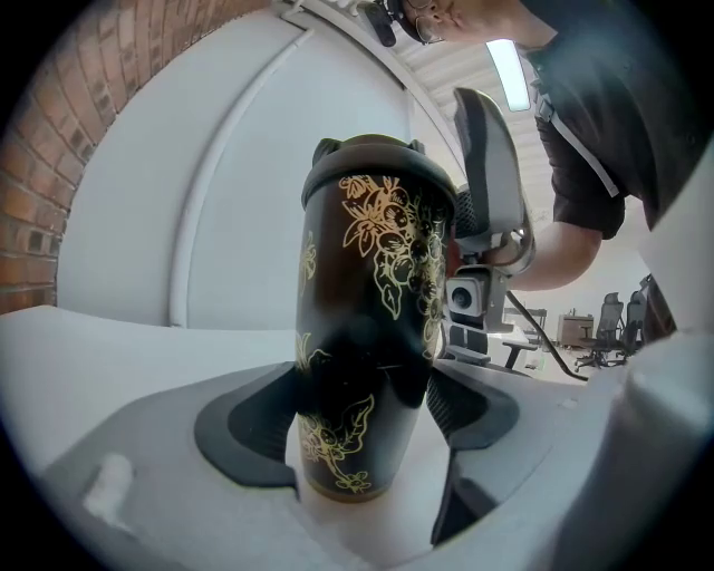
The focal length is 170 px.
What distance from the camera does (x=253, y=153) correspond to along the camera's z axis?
38.9 cm

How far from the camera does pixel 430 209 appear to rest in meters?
0.079

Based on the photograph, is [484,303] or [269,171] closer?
[484,303]

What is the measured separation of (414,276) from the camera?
3.00 inches

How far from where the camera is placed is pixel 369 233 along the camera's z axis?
0.074 metres

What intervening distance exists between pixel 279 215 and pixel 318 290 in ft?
1.601

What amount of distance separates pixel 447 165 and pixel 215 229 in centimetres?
256.3

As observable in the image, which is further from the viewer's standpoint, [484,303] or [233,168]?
[233,168]

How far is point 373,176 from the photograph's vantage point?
7.3 centimetres

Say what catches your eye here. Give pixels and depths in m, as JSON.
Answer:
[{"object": "cup", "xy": [374, 280], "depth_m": 0.074}]

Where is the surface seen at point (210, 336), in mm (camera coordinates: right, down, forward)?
(-305, 113, 270)

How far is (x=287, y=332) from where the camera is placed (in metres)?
0.423

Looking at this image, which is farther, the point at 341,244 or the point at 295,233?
the point at 295,233

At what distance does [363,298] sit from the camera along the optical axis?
0.074 metres

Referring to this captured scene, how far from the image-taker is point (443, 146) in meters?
1.547

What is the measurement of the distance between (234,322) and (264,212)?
32.2 centimetres

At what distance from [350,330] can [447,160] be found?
2555 mm

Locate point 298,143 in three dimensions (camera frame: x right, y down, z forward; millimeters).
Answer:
(-216, -489, 480)
